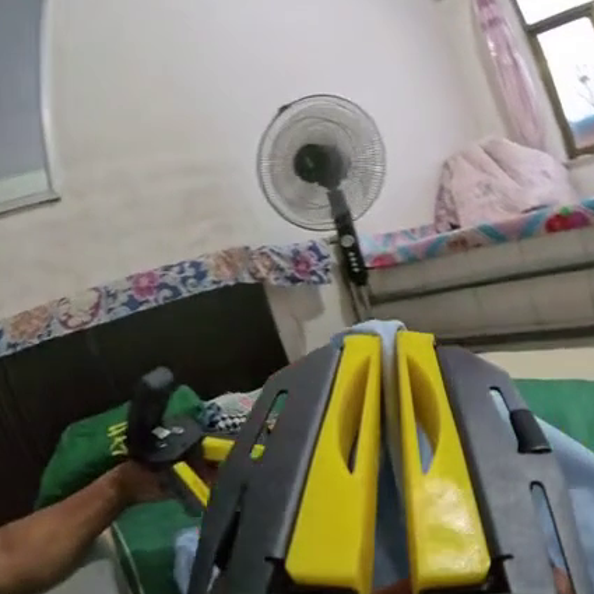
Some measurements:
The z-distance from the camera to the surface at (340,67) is 2.4 m.
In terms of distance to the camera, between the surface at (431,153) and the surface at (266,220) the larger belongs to the surface at (431,153).
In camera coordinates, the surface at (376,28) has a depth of 2.6 m.
